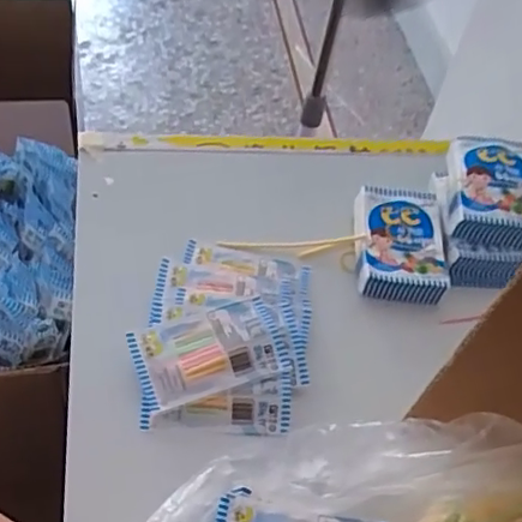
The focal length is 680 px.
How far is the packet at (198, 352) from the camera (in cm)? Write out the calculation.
Edges: (139, 377), (272, 333)
Actual size ≈ 9.9 cm
Size in the image = √((272 - 139)² + (377 - 333)²) = 140 px
Depth = focal length × actual size / size in the image = 680 × 9.9 / 140 = 48.1 cm
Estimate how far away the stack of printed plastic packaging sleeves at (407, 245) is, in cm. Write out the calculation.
Edges: (401, 190), (401, 303)
Actual size ≈ 9.6 cm
Size in the image = 303 - 190 = 113 px
Depth = focal length × actual size / size in the image = 680 × 9.6 / 113 = 57.8 cm
